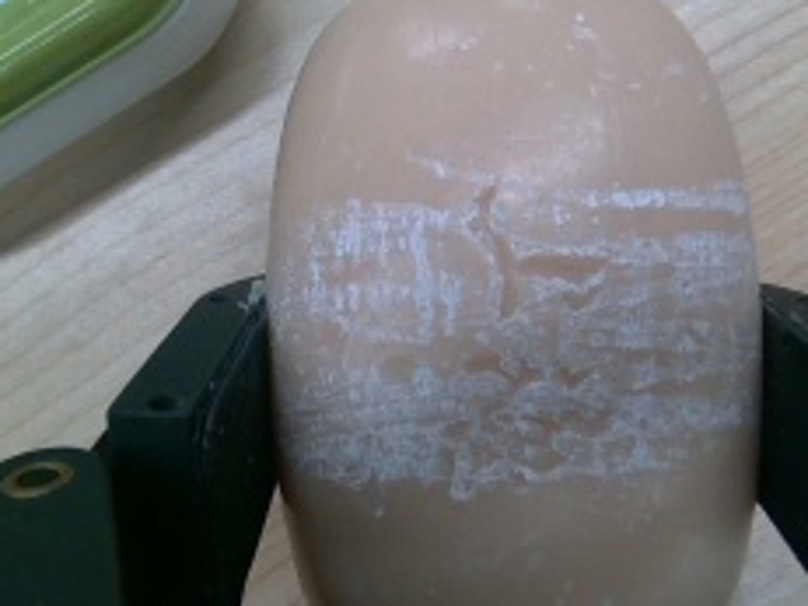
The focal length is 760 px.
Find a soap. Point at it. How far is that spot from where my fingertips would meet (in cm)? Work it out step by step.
Where the fingertips would meet: pixel (498, 336), depth ≈ 11.2 cm
Soap: pixel (515, 288), depth ≈ 6.6 cm
Ahead = object depth - fingertip depth = 6.6 - 11.2 = -4.6 cm
Right of the fingertips ≈ -0.2 cm
Down from the fingertips ≈ -0.5 cm
Distance = √(ahead² + right² + down²) = √((-4.6)² + (-0.2)² + (-0.5)²) = 4.6 cm
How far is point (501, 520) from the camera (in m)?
0.072
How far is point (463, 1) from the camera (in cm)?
7.3
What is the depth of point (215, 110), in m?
0.138
